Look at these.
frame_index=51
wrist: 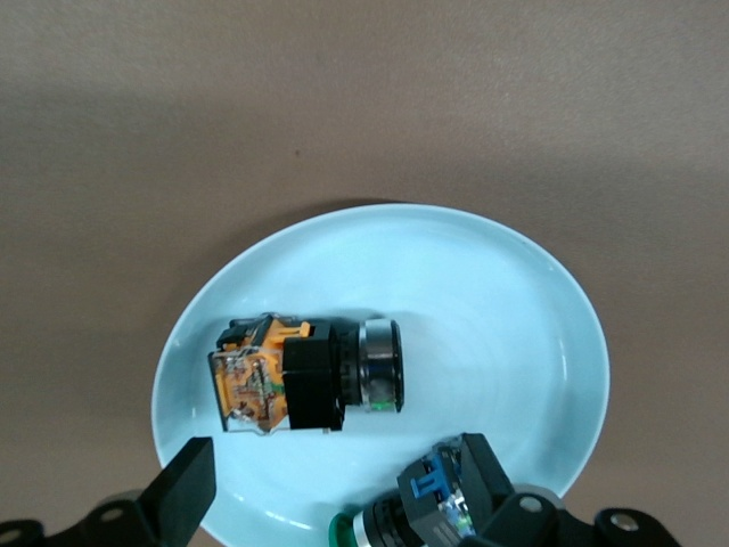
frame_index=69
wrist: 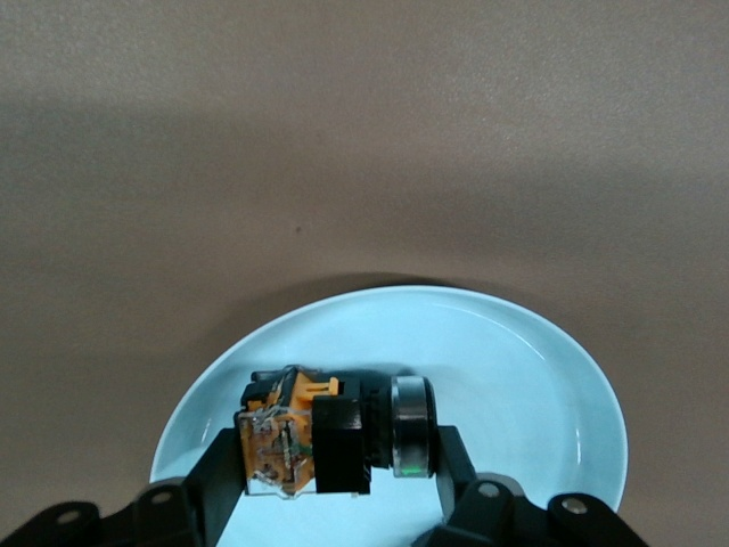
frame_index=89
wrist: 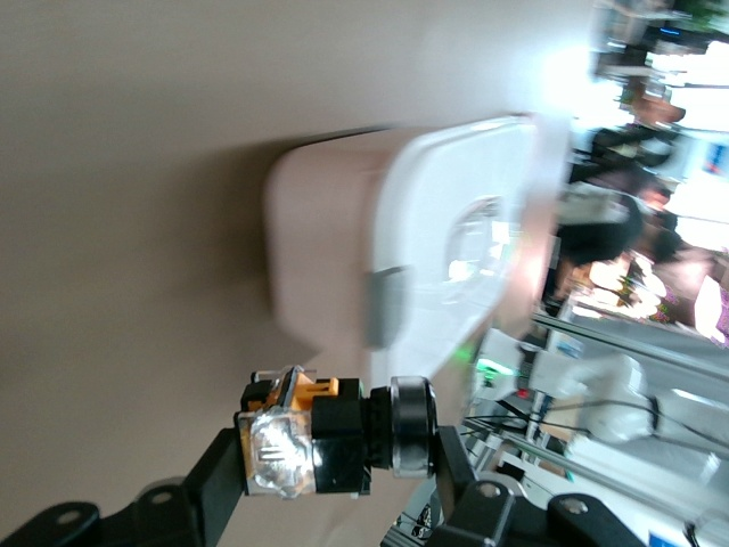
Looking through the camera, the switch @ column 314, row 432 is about fourteen centimetres away.
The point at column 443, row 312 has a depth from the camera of forty-two centimetres.
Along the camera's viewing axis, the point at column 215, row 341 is forty centimetres out.
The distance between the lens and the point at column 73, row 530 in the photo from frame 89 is ten centimetres.
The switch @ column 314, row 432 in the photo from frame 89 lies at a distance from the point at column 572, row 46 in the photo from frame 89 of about one hundred forty-one centimetres.
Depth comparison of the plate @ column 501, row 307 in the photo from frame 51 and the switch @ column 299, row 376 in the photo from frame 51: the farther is the plate.
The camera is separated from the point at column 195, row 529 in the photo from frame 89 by ten centimetres.
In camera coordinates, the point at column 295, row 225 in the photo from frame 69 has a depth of fifteen centimetres.
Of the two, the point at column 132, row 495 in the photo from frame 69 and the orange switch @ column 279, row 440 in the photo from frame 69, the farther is the point at column 132, row 495 in the photo from frame 69.
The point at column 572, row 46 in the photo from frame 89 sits one hundred twenty-two centimetres from the camera.
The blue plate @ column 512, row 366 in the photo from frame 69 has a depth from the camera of seventeen centimetres.
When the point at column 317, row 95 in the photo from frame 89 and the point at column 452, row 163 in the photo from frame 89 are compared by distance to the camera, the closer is the point at column 452, row 163 in the photo from frame 89.
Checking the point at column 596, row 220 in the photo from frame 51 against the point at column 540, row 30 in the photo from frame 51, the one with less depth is the point at column 540, row 30 in the photo from frame 51.
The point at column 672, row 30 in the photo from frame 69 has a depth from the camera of fourteen centimetres.
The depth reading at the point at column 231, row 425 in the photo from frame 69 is seventeen centimetres.
